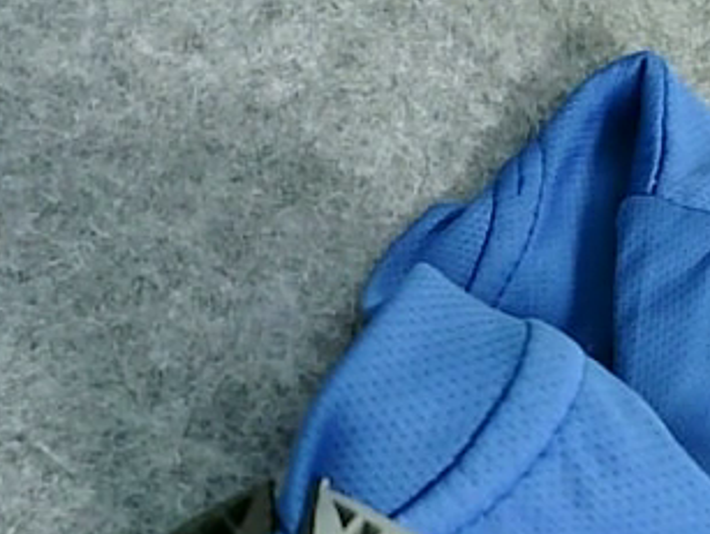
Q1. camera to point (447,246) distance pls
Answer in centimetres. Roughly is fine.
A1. Close to 17 centimetres.

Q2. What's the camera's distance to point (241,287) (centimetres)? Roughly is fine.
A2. That's 17 centimetres.

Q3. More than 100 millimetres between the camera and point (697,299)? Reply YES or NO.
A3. YES

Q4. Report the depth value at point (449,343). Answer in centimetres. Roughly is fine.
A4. Close to 15 centimetres.

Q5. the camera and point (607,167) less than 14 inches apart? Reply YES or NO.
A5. YES

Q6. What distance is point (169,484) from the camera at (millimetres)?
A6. I'd say 160 millimetres.

